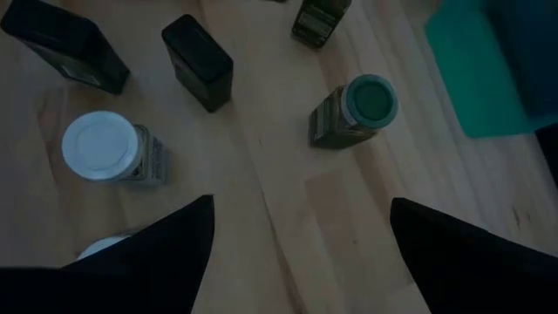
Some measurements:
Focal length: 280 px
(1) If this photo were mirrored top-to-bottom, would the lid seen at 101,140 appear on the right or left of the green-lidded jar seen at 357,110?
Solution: left
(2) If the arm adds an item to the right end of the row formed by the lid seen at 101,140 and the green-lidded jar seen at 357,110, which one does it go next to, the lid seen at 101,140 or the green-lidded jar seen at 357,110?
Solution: the green-lidded jar
